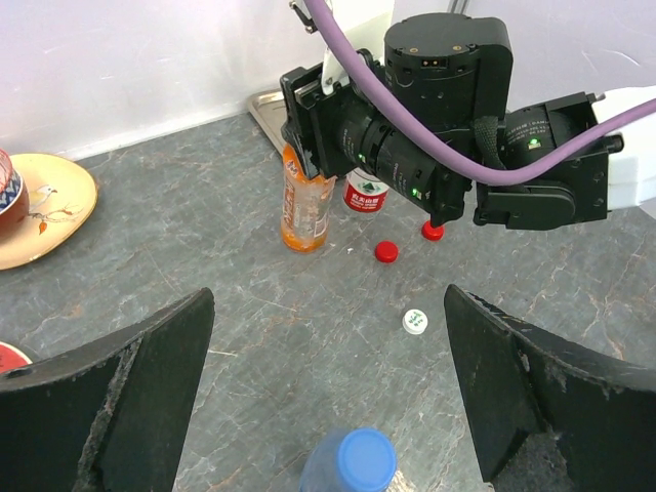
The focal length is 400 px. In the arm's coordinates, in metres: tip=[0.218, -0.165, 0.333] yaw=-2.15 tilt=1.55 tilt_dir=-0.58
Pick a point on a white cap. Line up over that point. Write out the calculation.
White cap: at (415, 322)
Where the gripper would land: (302, 463)
Offset right in the picture ≈ 0.135 m
Offset up in the picture ≈ 0.160 m
Picture right, in the arm's axes = (cos(yaw), sin(yaw)) = (cos(-2.15), sin(-2.15)) = (-0.547, -0.837)
Picture up, in the arm's axes = (-sin(yaw), cos(yaw)) = (0.837, -0.547)
Move = offset right * picture right + offset up * picture up = 0.135 * (-0.547, -0.837) + 0.160 * (0.837, -0.547) = (0.060, -0.201) m
Target = tip + move = (0.218, -0.165) + (0.060, -0.201) = (0.278, -0.366) m
Distance to move = sqrt(0.060^2 + (-0.201)^2) = 0.210 m
Already lined up (within 0.02 m)? 0.210 >= 0.02, so no
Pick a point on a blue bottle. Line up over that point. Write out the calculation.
Blue bottle: at (352, 460)
Where the gripper would land: (302, 463)
Offset right in the picture ≈ 0.021 m
Offset up in the picture ≈ -0.036 m
Picture right, in the arm's axes = (cos(yaw), sin(yaw)) = (cos(-2.15), sin(-2.15)) = (-0.547, -0.837)
Picture up, in the arm's axes = (-sin(yaw), cos(yaw)) = (0.837, -0.547)
Move = offset right * picture right + offset up * picture up = 0.021 * (-0.547, -0.837) + (-0.036) * (0.837, -0.547) = (-0.042, 0.002) m
Target = tip + move = (0.218, -0.165) + (-0.042, 0.002) = (0.176, -0.163) m
Distance to move = sqrt((-0.042)^2 + 0.002^2) = 0.042 m
Already lined up (within 0.02 m)? 0.042 >= 0.02, so no
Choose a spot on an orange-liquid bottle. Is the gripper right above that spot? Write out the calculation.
Orange-liquid bottle: at (305, 199)
Where the gripper would land: (302, 463)
Offset right in the picture ≈ -0.011 m
Offset up in the picture ≈ 0.247 m
Picture right, in the arm's axes = (cos(yaw), sin(yaw)) = (cos(-2.15), sin(-2.15)) = (-0.547, -0.837)
Picture up, in the arm's axes = (-sin(yaw), cos(yaw)) = (0.837, -0.547)
Move = offset right * picture right + offset up * picture up = -0.011 * (-0.547, -0.837) + 0.247 * (0.837, -0.547) = (0.213, -0.126) m
Target = tip + move = (0.218, -0.165) + (0.213, -0.126) = (0.431, -0.291) m
Distance to move = sqrt(0.213^2 + (-0.126)^2) = 0.247 m
Lined up (within 0.02 m)? 0.247 >= 0.02, so no
